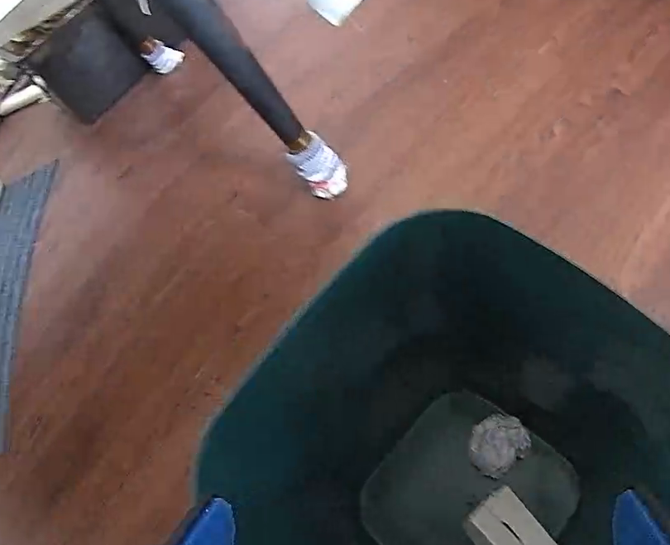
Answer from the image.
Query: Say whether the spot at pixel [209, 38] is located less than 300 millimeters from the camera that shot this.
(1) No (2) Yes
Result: 1
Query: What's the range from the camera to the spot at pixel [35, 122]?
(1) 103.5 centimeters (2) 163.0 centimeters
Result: 1
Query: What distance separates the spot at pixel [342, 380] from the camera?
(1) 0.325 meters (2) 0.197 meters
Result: 1
